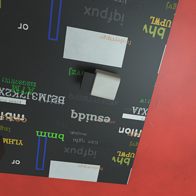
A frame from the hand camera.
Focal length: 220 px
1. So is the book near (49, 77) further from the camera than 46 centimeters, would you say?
No
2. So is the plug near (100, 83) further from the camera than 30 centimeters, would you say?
No
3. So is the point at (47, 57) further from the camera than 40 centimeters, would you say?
No
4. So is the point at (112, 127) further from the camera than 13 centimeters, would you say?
Yes
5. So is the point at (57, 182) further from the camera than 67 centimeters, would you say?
No
